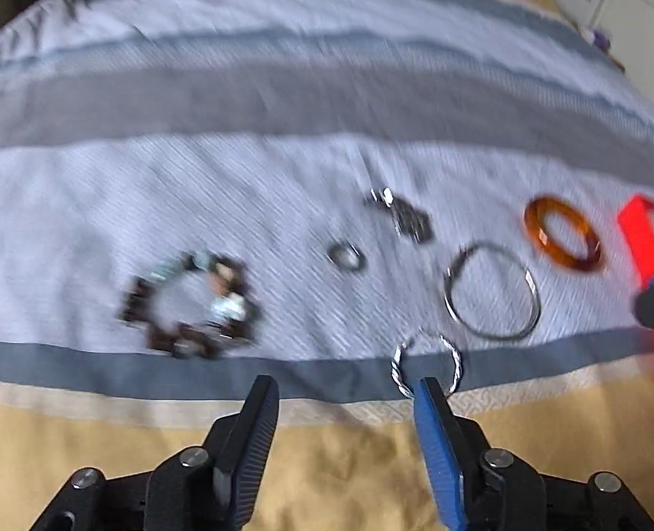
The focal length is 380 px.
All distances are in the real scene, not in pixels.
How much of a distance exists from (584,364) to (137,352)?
10.37 inches

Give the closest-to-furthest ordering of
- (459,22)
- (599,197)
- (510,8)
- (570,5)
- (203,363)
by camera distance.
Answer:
(203,363)
(599,197)
(459,22)
(510,8)
(570,5)

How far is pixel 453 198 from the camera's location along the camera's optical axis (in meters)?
0.27

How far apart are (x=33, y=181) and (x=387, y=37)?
0.45 meters

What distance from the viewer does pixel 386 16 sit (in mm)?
510

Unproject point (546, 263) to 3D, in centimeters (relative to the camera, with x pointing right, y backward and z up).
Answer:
(15.8, -24.1, 0.3)

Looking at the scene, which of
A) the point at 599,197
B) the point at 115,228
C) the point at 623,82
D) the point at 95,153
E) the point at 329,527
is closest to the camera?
the point at 329,527

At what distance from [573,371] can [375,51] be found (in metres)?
0.41

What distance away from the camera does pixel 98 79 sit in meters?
0.33

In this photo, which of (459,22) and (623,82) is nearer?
(459,22)

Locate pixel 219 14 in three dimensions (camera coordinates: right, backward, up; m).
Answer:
(-0.165, -0.462, 0.380)

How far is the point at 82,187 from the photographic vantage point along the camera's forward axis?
0.23 metres

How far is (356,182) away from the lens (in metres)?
0.26

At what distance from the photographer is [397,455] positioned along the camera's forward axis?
0.16m

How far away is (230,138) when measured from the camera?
28.0 centimetres

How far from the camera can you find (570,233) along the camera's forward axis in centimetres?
26.8

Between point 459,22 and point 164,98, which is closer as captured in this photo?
point 164,98

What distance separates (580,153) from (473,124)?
149 mm

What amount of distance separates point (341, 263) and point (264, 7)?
0.50 m

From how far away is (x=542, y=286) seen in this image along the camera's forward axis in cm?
22.8

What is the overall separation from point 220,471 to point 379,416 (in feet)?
0.39

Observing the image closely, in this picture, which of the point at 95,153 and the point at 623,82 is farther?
the point at 623,82

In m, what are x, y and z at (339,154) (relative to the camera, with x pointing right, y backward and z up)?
(0.009, -0.280, 0.084)
